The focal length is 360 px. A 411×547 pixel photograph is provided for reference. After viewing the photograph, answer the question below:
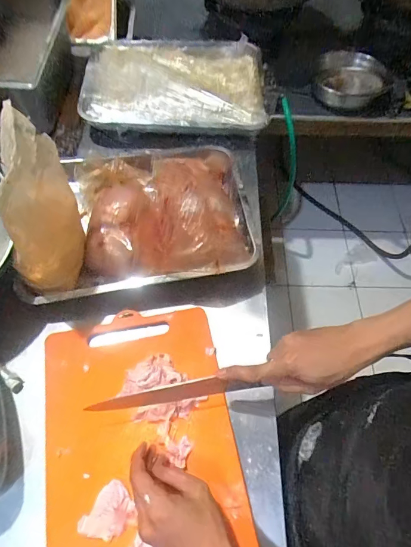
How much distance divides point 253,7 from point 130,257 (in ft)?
3.134

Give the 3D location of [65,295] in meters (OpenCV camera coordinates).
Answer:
(-0.208, 0.033, 0.534)

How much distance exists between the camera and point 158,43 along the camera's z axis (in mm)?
830

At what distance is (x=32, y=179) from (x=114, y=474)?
0.388 m

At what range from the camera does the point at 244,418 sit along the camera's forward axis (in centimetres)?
50.9

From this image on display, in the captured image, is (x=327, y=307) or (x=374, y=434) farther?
(x=327, y=307)

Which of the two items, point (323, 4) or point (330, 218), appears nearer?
point (323, 4)

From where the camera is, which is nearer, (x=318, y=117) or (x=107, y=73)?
(x=107, y=73)

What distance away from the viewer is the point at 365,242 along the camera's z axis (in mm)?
1681

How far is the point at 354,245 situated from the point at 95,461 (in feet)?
4.986

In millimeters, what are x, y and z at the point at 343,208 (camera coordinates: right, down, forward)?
(680, -321, 1748)

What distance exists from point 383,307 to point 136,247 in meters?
1.291

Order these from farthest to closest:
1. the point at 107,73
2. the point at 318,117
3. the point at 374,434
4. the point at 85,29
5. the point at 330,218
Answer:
the point at 330,218 > the point at 85,29 > the point at 318,117 > the point at 107,73 > the point at 374,434

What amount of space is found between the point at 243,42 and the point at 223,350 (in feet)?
2.343

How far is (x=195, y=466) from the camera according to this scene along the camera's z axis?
1.522 feet

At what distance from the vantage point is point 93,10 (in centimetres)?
113.1

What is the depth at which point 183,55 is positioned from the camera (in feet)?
2.725

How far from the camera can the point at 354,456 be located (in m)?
0.378

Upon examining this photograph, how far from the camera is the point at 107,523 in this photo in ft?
1.406

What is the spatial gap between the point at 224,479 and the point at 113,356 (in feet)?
0.759

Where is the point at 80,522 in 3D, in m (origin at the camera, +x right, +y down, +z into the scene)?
(-0.151, 0.302, 0.430)

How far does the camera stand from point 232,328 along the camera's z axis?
567mm

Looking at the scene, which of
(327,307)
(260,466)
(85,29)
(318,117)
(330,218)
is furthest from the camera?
(330,218)
